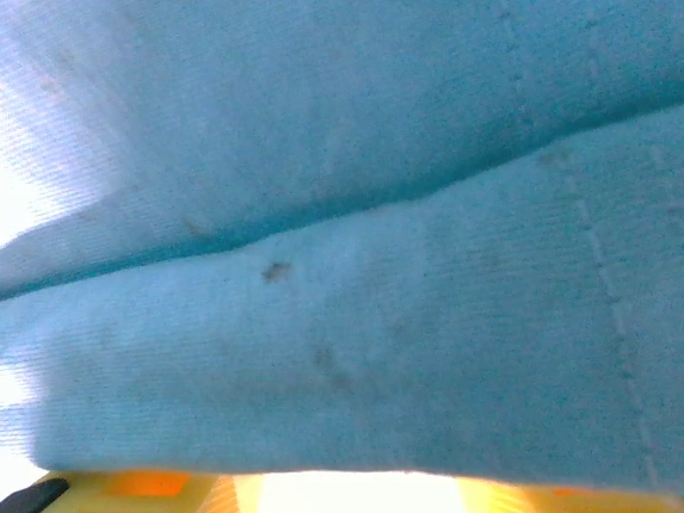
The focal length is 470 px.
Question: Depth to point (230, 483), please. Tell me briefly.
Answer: Point (230, 483) lies at roughly 71 millimetres from the camera.

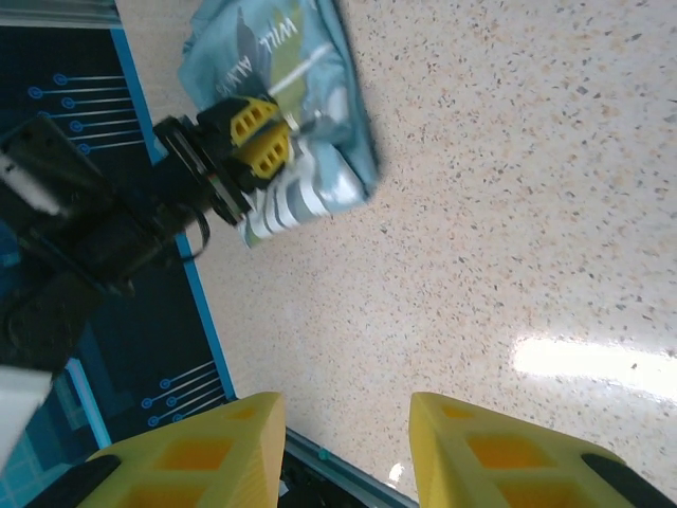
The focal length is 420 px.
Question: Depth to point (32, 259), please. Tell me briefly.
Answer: Point (32, 259) lies at roughly 286 millimetres from the camera.

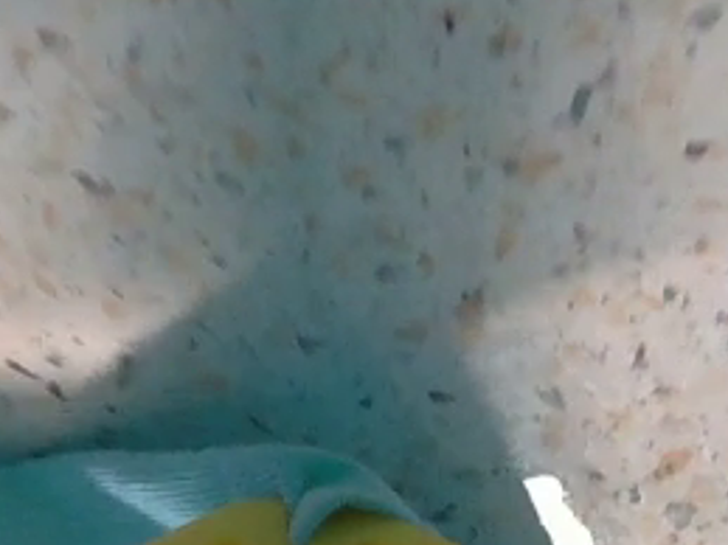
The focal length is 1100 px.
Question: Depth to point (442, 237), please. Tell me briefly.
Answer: Point (442, 237) lies at roughly 107 millimetres from the camera.

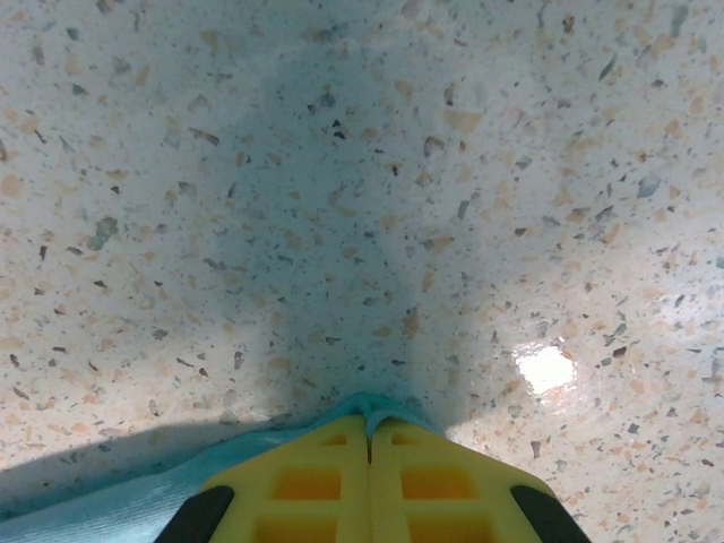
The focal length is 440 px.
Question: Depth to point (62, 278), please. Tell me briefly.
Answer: Point (62, 278) lies at roughly 81 millimetres from the camera.

